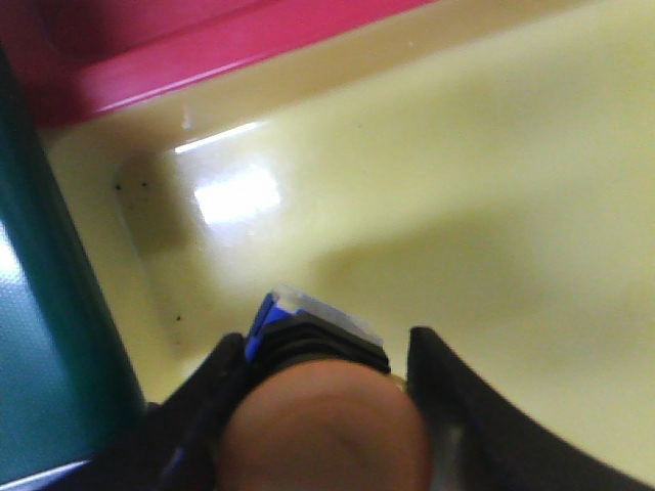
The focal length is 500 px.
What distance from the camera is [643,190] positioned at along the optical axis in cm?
18.7

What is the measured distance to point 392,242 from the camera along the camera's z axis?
0.189 metres

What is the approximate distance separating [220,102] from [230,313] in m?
0.078

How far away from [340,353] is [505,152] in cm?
11.6

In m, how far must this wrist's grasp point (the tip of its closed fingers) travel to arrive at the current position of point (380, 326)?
0.079

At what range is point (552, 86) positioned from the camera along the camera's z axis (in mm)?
182

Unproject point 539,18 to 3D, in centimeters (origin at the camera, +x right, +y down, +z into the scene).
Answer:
(7.5, -7.5, 17.8)

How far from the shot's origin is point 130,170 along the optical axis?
18.5 centimetres

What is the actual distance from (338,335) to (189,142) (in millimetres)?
106

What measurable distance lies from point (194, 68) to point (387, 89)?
69mm

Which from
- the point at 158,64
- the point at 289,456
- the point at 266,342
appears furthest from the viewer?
the point at 158,64

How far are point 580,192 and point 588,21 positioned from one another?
6.0 cm

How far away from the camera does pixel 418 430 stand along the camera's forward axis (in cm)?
8.7

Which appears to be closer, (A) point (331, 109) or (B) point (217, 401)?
(B) point (217, 401)

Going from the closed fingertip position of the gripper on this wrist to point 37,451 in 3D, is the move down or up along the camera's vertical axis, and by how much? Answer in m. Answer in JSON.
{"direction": "down", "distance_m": 0.021}

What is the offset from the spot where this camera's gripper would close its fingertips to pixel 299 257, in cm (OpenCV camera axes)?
(-1.2, -2.3, 7.3)

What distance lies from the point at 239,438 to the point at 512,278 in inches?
5.44

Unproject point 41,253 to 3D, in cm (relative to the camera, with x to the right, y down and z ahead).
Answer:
(-6.7, 0.5, 12.1)

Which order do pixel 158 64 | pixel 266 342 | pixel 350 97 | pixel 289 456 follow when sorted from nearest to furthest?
pixel 289 456 < pixel 266 342 < pixel 158 64 < pixel 350 97

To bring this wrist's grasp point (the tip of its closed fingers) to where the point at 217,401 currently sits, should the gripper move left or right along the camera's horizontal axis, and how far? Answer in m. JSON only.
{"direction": "left", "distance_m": 0.021}

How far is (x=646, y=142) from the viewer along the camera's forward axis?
185 mm

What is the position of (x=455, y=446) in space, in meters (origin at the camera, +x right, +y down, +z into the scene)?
(0.021, 0.033, 0.080)

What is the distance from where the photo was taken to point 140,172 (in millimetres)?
185

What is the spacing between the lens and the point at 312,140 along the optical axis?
0.604ft

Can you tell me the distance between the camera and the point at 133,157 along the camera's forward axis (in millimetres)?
183

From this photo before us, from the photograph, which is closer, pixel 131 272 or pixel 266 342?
pixel 266 342

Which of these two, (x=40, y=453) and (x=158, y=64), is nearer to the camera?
(x=40, y=453)
